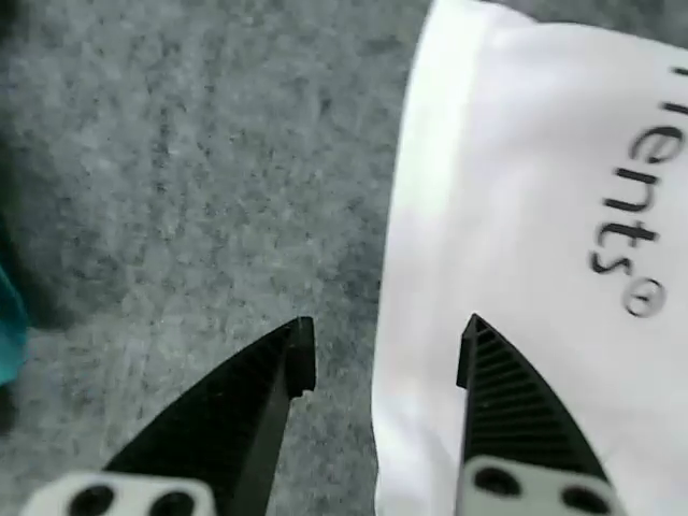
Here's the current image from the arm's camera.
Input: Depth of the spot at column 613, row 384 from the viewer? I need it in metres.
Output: About 0.150 metres
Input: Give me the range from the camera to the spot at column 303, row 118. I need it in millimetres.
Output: About 137 millimetres
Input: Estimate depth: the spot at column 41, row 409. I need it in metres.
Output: About 0.154 metres
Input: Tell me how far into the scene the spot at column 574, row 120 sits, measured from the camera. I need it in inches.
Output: About 5.4 inches
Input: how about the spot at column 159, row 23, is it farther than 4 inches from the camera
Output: Yes
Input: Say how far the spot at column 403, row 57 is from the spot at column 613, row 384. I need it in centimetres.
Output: About 11.6 centimetres
